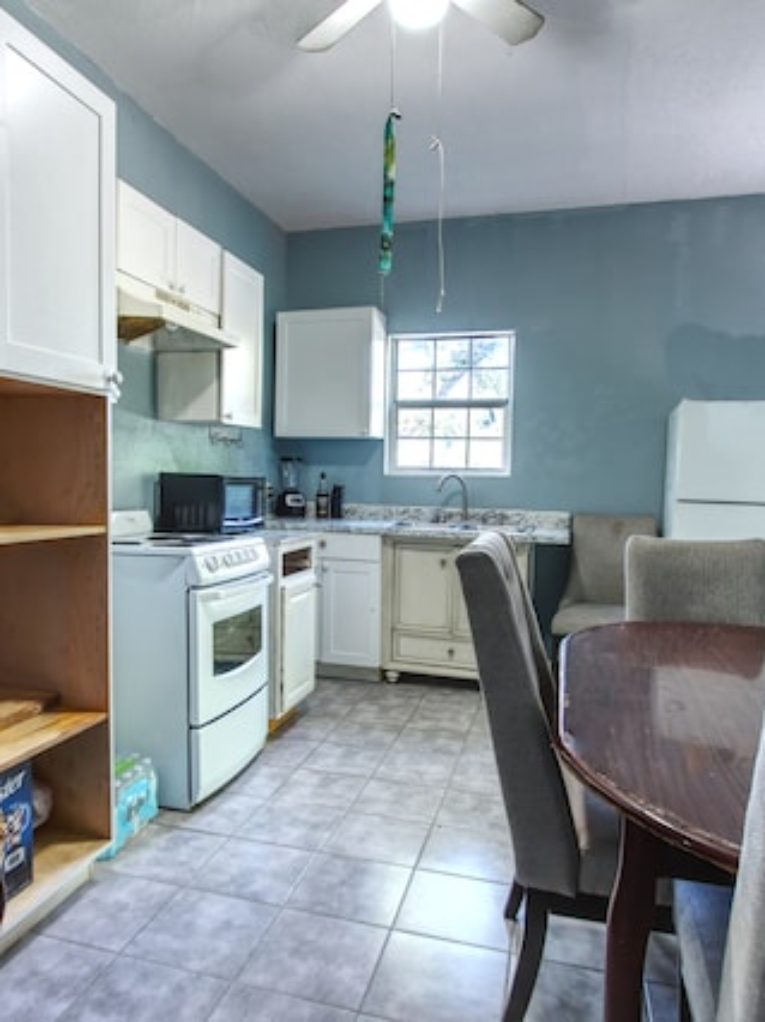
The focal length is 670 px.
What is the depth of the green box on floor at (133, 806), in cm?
215.6
